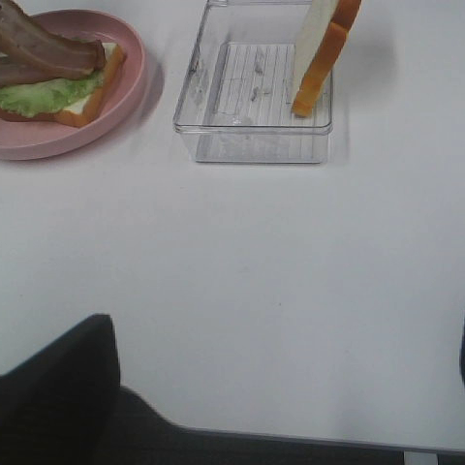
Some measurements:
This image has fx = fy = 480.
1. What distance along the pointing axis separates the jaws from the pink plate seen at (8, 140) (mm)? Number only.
352
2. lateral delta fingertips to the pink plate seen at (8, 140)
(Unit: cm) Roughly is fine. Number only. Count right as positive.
-25
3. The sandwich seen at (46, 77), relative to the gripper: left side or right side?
left
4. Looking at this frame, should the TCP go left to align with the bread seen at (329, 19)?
no
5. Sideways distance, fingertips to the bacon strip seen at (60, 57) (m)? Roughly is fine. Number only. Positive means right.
-0.20
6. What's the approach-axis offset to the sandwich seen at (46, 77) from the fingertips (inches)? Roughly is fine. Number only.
15
